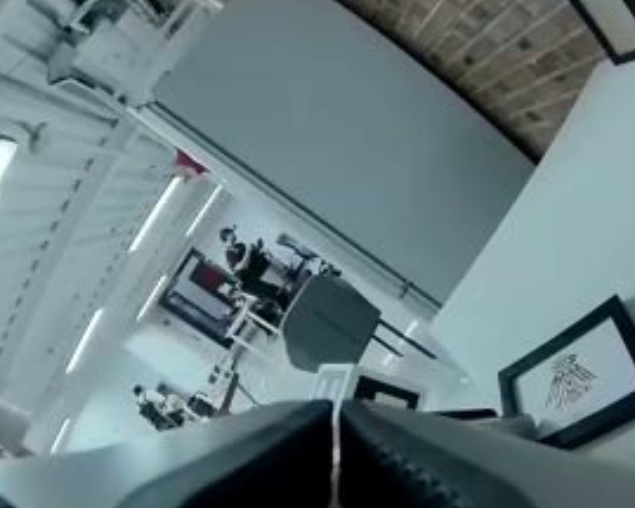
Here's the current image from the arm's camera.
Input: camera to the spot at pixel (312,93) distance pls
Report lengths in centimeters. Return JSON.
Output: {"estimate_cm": 84.7}
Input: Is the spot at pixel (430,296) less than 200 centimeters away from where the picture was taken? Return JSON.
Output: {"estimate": true}
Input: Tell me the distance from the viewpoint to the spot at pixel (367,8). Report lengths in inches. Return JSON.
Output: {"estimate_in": 34.3}
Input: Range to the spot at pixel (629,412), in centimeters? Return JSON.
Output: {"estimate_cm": 21.7}
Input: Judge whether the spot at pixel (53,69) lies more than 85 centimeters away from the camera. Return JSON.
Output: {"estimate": true}
